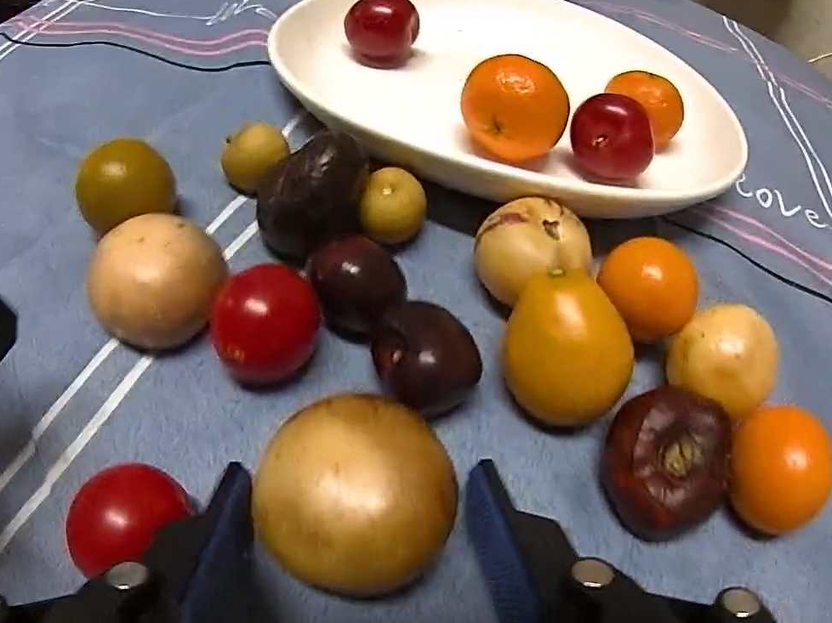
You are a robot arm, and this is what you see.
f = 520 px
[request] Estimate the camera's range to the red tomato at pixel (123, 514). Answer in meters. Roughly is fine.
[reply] 0.10 m
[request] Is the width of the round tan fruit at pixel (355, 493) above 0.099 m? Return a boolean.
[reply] false
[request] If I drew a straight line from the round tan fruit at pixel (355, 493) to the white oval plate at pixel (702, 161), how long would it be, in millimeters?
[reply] 239 mm
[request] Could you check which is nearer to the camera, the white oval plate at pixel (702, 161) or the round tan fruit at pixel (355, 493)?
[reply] the round tan fruit
